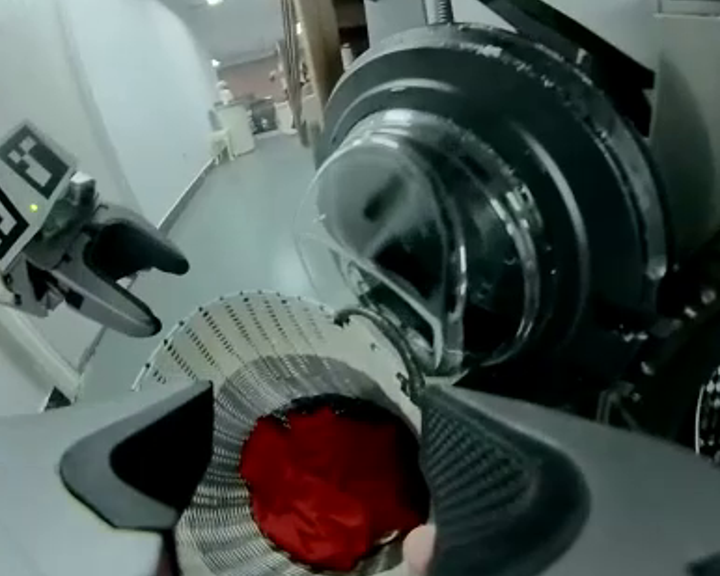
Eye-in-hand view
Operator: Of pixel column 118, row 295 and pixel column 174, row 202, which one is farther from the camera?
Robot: Pixel column 174, row 202 is deeper.
